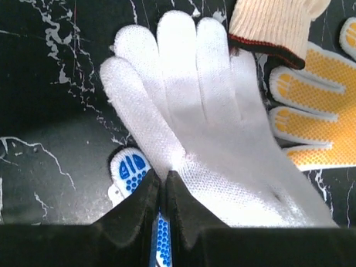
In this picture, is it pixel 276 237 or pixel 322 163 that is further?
pixel 322 163

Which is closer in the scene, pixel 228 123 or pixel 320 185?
pixel 228 123

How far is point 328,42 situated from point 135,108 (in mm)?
213

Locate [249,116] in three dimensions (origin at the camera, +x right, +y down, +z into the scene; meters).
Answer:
(0.049, -0.011, 0.212)

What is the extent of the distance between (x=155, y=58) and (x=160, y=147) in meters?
0.077

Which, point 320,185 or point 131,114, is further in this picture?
point 320,185

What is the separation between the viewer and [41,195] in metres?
0.189

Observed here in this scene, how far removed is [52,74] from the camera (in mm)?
181

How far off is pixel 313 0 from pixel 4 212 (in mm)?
275

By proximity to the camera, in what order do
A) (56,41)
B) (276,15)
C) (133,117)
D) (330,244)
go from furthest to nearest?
(276,15) > (56,41) > (133,117) > (330,244)

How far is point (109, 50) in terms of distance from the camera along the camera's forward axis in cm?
19.3

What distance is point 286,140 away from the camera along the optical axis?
0.271 m

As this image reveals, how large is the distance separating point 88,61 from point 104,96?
24mm

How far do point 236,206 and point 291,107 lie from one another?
145 mm

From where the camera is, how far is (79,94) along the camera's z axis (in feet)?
0.622

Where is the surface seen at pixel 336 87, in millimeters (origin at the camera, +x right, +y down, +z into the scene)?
(147, -42, 285)

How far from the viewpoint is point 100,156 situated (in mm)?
202

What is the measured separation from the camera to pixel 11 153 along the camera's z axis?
17.7 centimetres

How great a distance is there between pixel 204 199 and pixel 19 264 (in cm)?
12.9

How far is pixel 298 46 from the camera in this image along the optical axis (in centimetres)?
23.4

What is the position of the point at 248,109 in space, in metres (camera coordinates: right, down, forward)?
(0.049, -0.016, 0.215)

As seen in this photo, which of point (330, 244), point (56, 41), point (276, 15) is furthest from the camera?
point (276, 15)

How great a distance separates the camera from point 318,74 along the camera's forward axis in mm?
271
